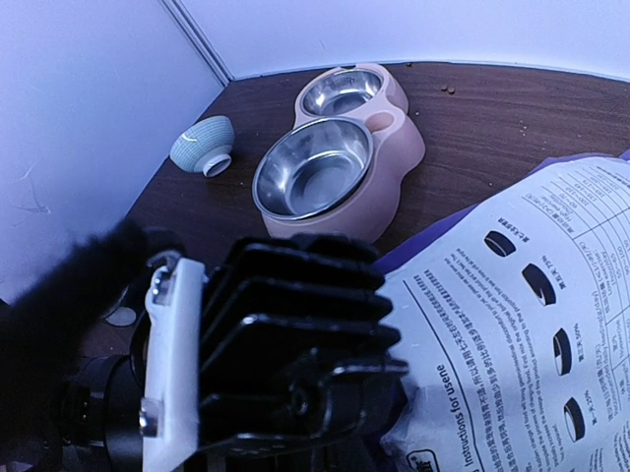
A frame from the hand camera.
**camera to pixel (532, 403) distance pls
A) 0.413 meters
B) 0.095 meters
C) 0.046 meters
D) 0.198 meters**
B)

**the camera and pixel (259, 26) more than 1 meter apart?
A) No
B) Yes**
A)

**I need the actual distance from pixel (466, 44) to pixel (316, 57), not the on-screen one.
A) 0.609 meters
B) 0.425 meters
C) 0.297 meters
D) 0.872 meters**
C)

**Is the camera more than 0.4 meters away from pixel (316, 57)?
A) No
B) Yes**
B)

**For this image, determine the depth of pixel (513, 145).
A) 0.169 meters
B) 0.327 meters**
B)

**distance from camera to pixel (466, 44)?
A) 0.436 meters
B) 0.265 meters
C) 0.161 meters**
A)

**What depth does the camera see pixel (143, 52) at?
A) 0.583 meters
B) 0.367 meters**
A)

